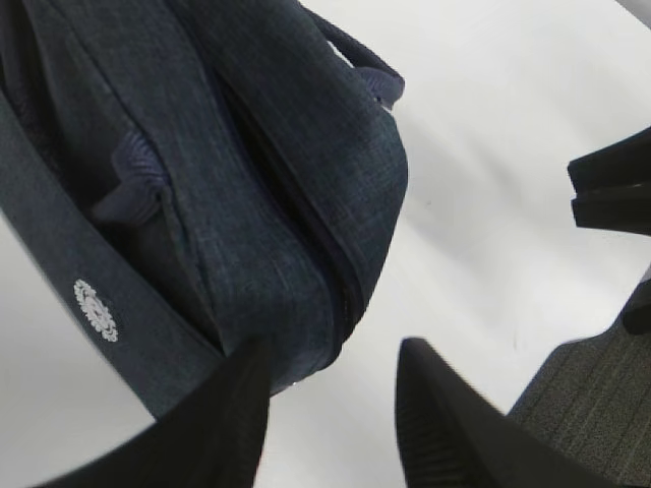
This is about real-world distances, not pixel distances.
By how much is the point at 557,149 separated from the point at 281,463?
35.0cm

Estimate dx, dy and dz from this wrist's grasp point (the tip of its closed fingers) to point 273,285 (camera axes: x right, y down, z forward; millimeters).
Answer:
(-19, -17, 35)

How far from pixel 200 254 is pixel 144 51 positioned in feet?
0.22

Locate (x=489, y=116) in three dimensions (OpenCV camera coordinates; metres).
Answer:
(0.147, -0.100, 0.449)

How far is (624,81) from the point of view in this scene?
20.38 inches

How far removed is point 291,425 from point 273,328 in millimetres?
162

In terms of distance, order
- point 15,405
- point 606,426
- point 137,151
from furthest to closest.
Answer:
point 606,426 > point 15,405 > point 137,151

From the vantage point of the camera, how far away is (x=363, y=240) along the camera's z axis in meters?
0.17

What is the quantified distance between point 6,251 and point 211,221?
8.89 inches

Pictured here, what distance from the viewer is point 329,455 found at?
295 millimetres

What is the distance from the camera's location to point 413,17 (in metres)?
0.48

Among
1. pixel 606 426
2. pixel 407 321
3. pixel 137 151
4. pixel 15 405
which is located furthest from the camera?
pixel 606 426

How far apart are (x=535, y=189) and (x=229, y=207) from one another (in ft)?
1.12

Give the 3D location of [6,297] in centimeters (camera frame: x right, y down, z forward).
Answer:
(-18.5, 4.0, 29.2)

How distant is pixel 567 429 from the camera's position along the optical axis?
1078 mm

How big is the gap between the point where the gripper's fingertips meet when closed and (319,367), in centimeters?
7.5

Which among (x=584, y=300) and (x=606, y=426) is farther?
(x=606, y=426)

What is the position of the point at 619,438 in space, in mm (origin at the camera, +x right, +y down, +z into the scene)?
(644, 461, 1099)

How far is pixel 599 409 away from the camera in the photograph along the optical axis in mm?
1118

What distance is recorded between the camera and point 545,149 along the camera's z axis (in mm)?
446

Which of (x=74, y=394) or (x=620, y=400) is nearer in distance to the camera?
(x=74, y=394)

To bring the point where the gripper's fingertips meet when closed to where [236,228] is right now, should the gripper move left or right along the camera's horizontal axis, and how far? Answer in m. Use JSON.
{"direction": "left", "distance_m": 0.030}

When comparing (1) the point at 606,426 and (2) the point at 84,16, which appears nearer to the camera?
(2) the point at 84,16

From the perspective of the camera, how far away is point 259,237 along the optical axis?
160 millimetres

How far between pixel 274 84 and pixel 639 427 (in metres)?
1.28

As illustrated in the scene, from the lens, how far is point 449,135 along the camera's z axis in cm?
42.8

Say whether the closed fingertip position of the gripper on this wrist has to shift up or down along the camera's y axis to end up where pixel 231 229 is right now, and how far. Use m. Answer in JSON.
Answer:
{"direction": "up", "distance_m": 0.035}
